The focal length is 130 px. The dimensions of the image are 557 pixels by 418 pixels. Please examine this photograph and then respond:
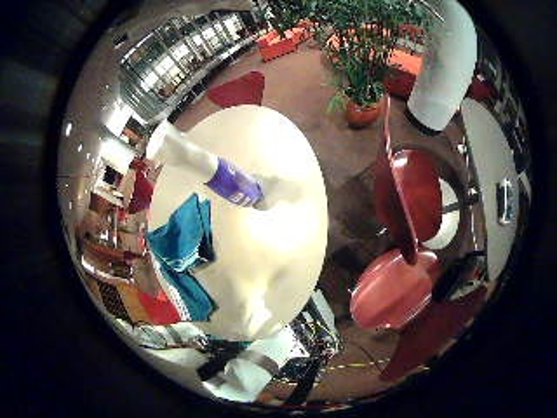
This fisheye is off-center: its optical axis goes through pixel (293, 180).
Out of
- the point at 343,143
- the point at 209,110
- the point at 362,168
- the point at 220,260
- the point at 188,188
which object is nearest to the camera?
the point at 220,260

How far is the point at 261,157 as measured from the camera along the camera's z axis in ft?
1.216

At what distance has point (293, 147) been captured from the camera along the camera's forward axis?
0.355m

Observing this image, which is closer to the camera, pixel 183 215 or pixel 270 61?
pixel 183 215

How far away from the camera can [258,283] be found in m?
0.240

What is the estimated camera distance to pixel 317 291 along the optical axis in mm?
703

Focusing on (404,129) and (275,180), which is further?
(404,129)

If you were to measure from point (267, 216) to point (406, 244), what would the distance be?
338 millimetres

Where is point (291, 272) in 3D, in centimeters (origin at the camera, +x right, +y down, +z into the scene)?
(-1.0, 20.6, 23.7)

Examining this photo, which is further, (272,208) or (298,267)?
(272,208)

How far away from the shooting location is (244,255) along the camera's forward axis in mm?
274

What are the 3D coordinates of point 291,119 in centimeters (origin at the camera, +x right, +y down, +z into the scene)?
(-5.6, -70.0, 153.9)

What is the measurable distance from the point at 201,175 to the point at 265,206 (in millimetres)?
172

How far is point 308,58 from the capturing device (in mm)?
2339

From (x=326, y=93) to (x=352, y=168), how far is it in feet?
3.963

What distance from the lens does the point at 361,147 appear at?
1.169 metres

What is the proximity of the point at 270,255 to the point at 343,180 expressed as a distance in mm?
952

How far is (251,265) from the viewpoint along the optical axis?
0.854ft

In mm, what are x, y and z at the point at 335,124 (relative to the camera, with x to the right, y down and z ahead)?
(430, -565, 1349)

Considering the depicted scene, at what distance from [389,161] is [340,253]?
33.75 inches

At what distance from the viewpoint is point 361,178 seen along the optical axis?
104.8 centimetres

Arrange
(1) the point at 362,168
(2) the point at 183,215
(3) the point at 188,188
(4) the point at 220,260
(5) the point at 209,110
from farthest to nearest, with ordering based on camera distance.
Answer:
1. (5) the point at 209,110
2. (1) the point at 362,168
3. (3) the point at 188,188
4. (2) the point at 183,215
5. (4) the point at 220,260

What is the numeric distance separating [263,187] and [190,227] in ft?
0.967
